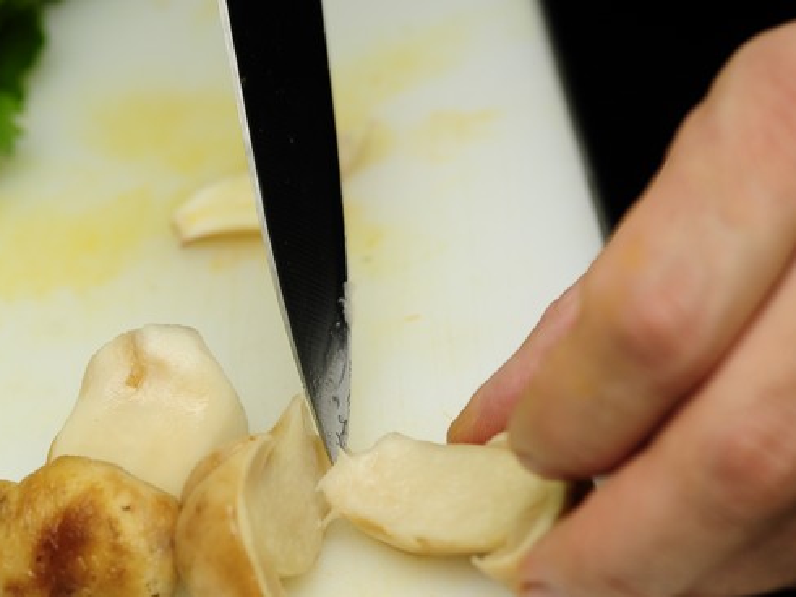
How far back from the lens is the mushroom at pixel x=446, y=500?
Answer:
48.9 cm
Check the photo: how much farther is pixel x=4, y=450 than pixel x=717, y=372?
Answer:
13.6 cm
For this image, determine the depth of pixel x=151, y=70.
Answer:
66.5 cm
